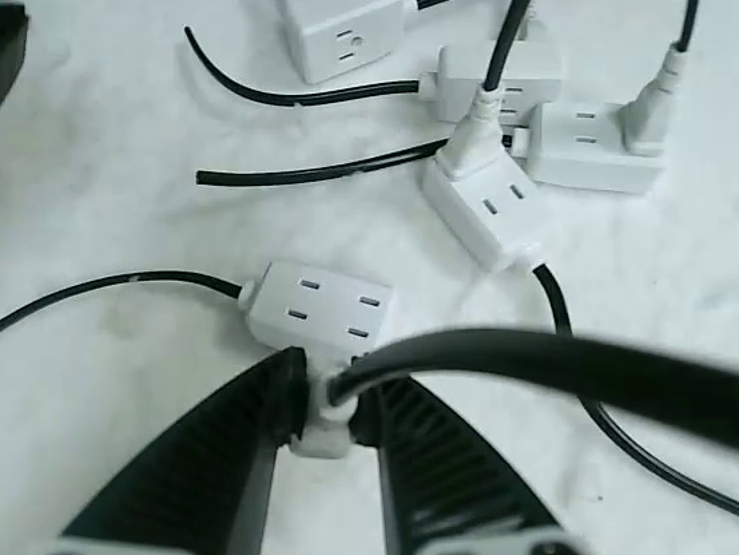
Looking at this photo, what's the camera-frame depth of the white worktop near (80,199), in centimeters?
It's 24.7 cm away.
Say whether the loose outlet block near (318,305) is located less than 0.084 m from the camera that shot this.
no
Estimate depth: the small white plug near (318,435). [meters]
Maybe 0.127 m.
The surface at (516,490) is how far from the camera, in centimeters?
Approximately 9.0 cm.
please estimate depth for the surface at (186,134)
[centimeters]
Somewhere near 26.1 cm.
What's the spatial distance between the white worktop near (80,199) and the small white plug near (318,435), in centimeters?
Somewhere around 17.4 cm.
